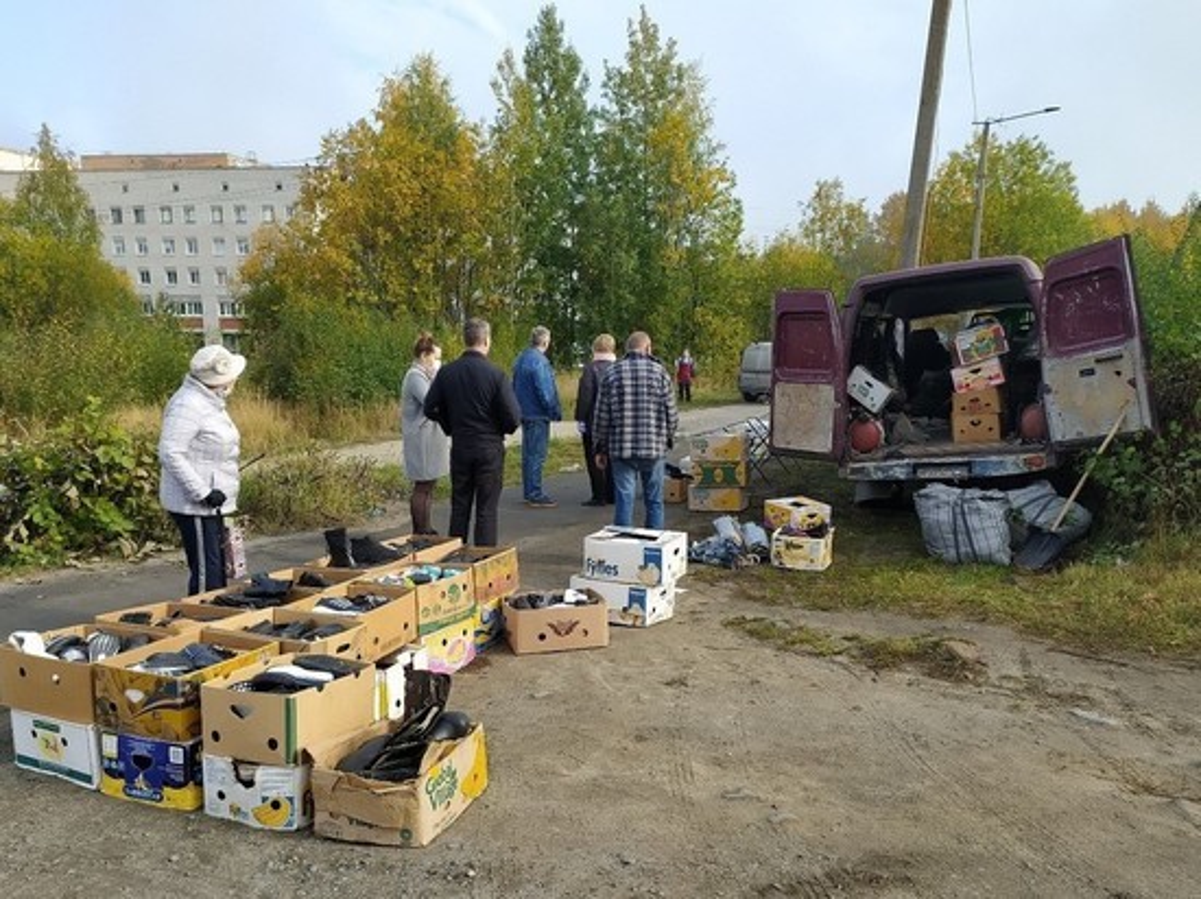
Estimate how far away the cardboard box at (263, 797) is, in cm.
332.2
